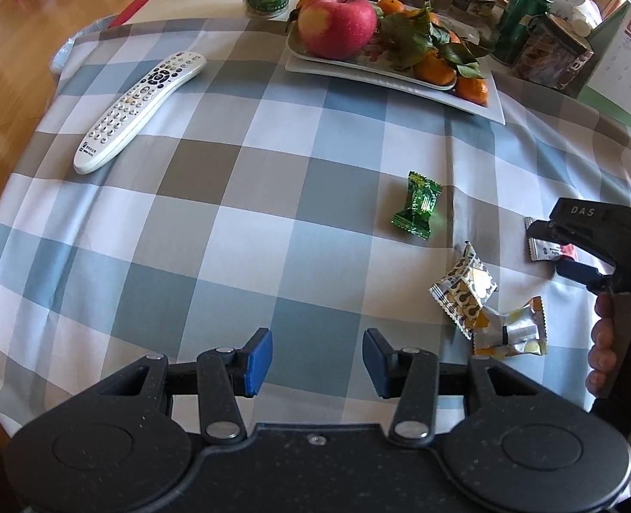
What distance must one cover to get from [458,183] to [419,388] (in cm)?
24.5

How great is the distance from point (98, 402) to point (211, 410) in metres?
0.030

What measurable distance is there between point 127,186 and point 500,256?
13.69 inches

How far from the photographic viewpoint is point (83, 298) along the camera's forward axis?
21.9cm

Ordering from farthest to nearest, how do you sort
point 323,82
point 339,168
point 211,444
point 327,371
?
point 323,82, point 339,168, point 327,371, point 211,444

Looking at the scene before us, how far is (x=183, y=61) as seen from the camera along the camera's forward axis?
284 millimetres

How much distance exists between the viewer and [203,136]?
27.5 cm

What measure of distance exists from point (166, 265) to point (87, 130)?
0.684ft

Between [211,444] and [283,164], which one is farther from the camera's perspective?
[283,164]

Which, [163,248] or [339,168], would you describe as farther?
[339,168]

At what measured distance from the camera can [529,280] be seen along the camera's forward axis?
25.1 centimetres

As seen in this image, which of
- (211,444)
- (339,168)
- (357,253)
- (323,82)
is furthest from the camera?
(323,82)

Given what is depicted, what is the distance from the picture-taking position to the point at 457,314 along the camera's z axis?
8.56 inches

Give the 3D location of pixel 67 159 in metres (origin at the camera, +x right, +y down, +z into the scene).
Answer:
(-0.273, -0.107, 0.261)

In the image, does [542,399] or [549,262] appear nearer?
[542,399]

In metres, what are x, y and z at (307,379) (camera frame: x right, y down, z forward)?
(-0.006, 0.087, 0.216)

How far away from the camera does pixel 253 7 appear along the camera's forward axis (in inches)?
12.87

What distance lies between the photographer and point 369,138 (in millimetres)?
285

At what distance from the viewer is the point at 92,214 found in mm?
243

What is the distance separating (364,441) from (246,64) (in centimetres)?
37.0

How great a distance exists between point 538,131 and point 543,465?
0.416 meters

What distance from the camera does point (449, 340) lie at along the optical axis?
0.720 feet

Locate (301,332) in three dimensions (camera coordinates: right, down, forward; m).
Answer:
(-0.010, 0.055, 0.226)
